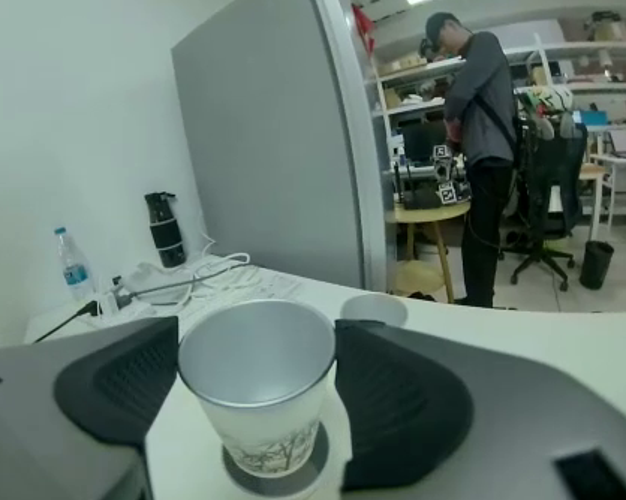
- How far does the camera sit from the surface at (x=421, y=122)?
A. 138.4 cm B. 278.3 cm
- B. 278.3 cm
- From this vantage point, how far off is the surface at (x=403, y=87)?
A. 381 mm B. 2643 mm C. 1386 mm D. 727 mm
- B. 2643 mm
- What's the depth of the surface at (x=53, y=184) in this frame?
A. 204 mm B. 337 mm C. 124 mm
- B. 337 mm
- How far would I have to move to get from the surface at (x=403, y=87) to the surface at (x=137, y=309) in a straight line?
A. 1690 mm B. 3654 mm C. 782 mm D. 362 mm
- B. 3654 mm
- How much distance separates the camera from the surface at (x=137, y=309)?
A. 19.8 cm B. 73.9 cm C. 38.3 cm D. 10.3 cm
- C. 38.3 cm
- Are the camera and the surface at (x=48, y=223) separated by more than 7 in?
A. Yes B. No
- A. Yes
